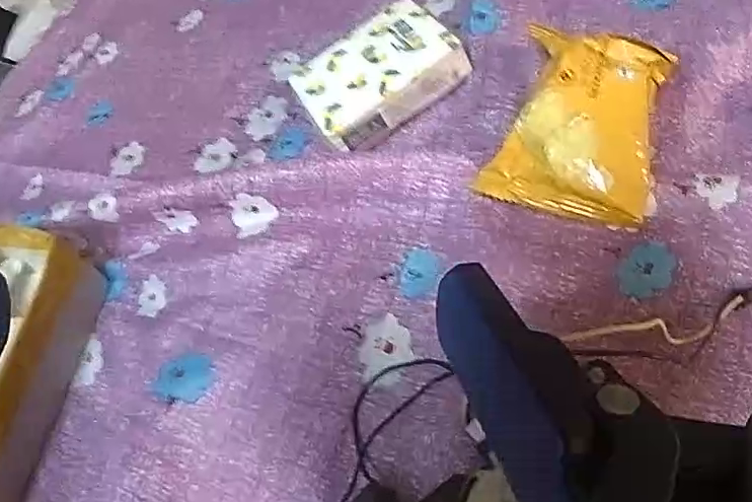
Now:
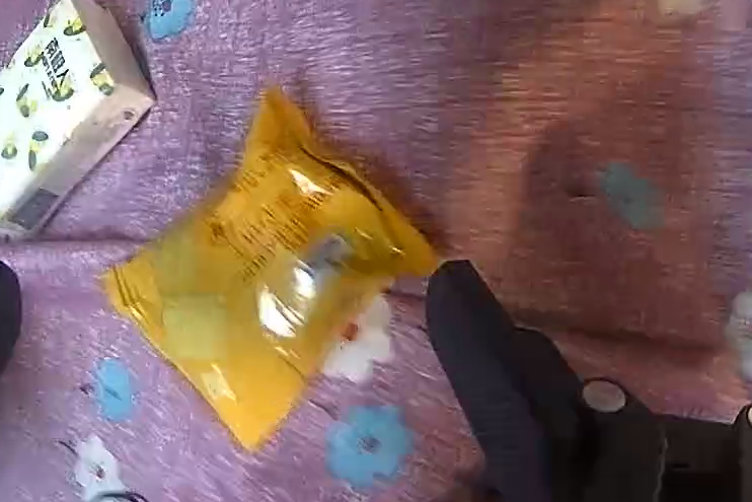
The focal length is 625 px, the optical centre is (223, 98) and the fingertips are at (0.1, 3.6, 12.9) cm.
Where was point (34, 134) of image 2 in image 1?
[386, 71]
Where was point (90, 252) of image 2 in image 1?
[428, 155]
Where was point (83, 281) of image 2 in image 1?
[411, 180]
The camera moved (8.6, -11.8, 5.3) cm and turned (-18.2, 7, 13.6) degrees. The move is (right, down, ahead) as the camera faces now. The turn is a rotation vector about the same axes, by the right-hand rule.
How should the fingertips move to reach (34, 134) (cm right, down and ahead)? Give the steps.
Match in image 1: (386, 71)
Lens distortion: small
Without the rotation = (386, 71) rotated by (18.2, -7, -13.6) degrees = (280, -165)
Parallax in y = -165 - 134 = -299 px
Pixels from centre = -165 - 98 = -263 px
Depth = (focal length * move down - pixels from centre * move ahead) / parallax = (625 * (-11.8) - (-263) * 5.3) / (-299) = (-7375 - (-1393.9)) / (-299) = -5981.1 / (-299) = 20.0 cm
Right of the camera ~ -6.2 cm
Down from the camera ~ 1.2 cm
Offset = (right, down, depth) - fingertips = (-6.2, 1.2, 20.0) - (0.1, 3.6, 12.9) = (-6.3, -2.4, 7.1) cm
Between the fingers? no
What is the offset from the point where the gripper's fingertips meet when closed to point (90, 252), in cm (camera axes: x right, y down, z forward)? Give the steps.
Match in image 1: (428, 155)
Lens distortion: small
Without the rotation = (428, 155) rotated by (18.2, -7, -13.6) degrees = (336, -85)
Parallax in y = -85 - 252 = -337 px
Pixels from centre = -85 - 98 = -183 px
Depth = (focal length * move down - pixels from centre * move ahead) / parallax = (625 * (-11.8) - (-183) * 5.3) / (-337) = (-7375 - (-969.9)) / (-337) = -6405.1 / (-337) = 19.0 cm
Right of the camera ~ -4.2 cm
Down from the camera ~ 4.8 cm
Offset = (right, down, depth) - fingertips = (-4.2, 4.8, 19.0) - (0.1, 3.6, 12.9) = (-4.3, 1.2, 6.1) cm
Between the fingers? no
